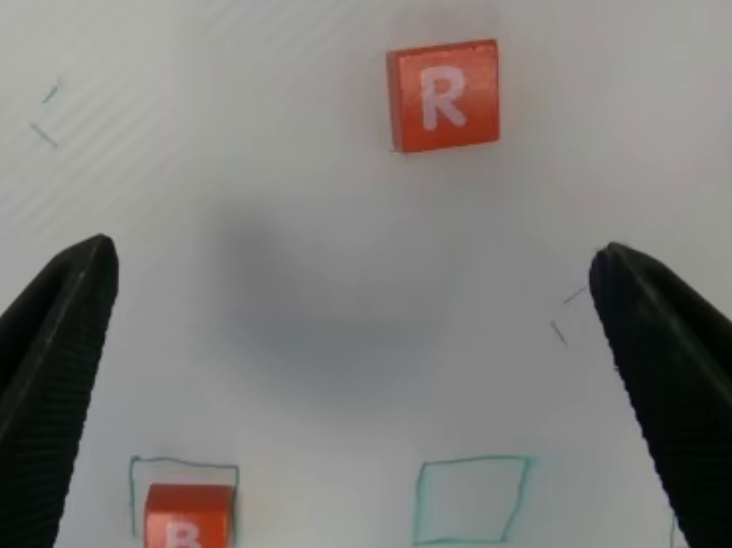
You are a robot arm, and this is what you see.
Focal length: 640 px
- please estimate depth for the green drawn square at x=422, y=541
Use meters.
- Approximately 0.255 m
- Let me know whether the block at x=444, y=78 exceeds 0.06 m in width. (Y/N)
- N
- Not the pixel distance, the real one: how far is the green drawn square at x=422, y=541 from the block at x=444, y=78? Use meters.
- Approximately 0.178 m
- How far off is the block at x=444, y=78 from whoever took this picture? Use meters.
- Approximately 0.179 m
